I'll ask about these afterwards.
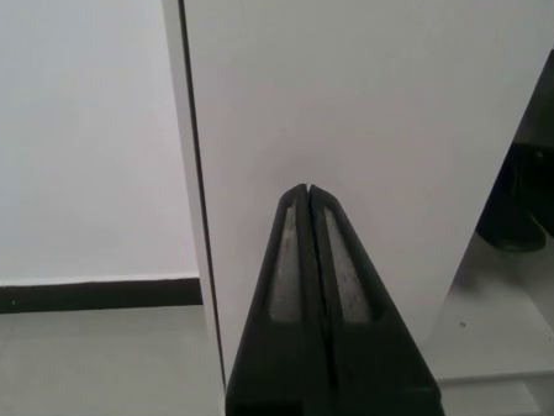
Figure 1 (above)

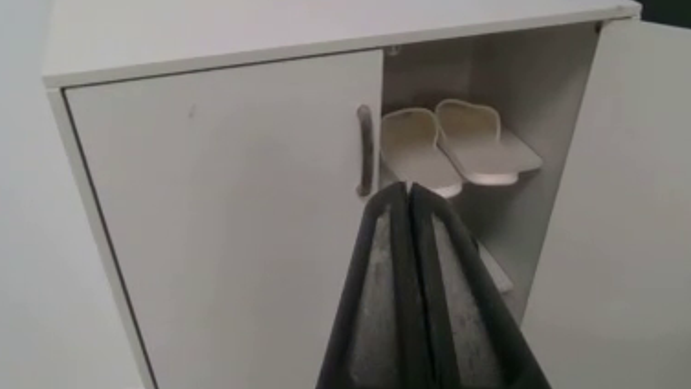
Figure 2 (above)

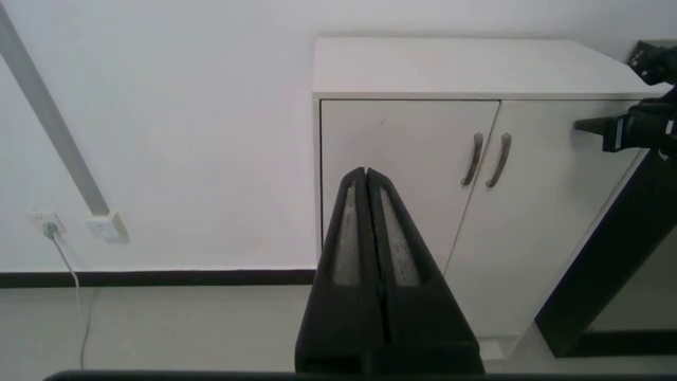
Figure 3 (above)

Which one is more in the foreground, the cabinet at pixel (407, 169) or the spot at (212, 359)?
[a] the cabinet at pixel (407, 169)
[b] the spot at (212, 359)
a
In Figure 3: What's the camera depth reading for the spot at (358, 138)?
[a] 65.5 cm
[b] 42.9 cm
b
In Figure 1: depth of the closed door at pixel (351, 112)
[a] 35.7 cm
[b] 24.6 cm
b
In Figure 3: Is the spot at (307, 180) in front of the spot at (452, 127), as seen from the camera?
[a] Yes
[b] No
b
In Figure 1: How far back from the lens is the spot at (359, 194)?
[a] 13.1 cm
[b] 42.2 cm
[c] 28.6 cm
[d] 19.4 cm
c
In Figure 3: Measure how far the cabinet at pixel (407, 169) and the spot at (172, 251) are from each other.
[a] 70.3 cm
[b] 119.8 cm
a
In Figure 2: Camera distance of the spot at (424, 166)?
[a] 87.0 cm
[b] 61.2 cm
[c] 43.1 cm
b
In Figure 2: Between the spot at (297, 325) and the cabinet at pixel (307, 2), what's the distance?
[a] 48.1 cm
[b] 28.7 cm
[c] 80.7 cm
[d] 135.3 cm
b
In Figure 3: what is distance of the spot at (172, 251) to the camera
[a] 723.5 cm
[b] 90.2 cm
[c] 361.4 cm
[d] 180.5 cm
b
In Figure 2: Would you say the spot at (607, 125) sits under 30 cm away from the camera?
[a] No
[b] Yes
a
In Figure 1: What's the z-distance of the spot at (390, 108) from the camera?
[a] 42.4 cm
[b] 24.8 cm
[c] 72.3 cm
b
